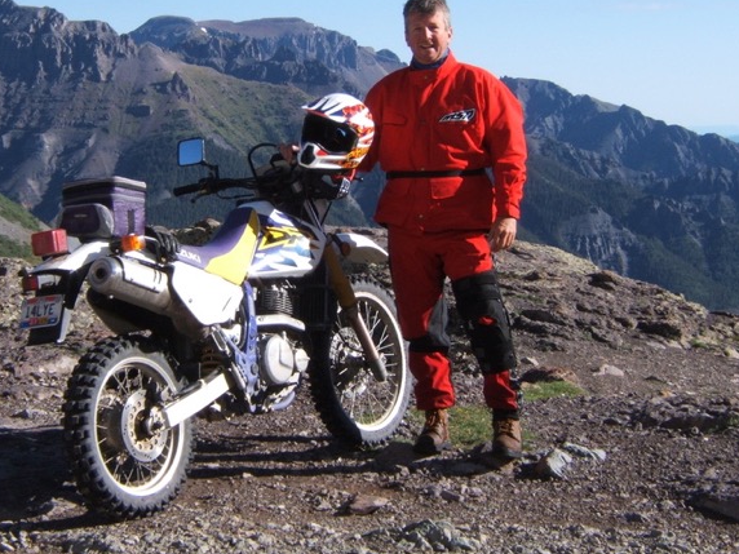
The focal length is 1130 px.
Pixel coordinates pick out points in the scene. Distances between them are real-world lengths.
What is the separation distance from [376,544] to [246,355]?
5.06 ft

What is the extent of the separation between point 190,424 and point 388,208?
1.95 m

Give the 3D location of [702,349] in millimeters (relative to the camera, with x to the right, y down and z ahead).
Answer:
(3861, 835, 13468)

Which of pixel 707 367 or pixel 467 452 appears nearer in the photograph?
pixel 467 452

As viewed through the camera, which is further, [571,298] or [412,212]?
[571,298]

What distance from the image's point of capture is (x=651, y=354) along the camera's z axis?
1270cm

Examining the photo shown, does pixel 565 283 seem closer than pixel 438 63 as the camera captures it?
No

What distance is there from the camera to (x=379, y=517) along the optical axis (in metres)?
6.14

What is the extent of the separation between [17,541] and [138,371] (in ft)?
3.38

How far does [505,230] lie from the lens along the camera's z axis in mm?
6934

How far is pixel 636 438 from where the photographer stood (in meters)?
7.69

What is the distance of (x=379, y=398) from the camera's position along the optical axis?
8016 millimetres

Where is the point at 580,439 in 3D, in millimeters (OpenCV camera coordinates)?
(1414, 1090, 7757)

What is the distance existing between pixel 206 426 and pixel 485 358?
2199 mm

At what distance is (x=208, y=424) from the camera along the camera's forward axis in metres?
8.22

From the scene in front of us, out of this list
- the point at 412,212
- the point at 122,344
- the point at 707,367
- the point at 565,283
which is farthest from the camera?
the point at 565,283

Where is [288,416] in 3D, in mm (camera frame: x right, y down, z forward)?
(-606, 1043, 8512)

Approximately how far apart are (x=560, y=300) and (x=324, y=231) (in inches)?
283

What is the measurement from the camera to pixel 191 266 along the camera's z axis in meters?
6.07

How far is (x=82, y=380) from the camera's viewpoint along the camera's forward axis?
214 inches

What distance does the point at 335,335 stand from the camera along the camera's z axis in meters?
7.52

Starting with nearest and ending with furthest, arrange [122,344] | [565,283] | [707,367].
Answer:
[122,344]
[707,367]
[565,283]

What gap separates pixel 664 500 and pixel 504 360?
1293mm
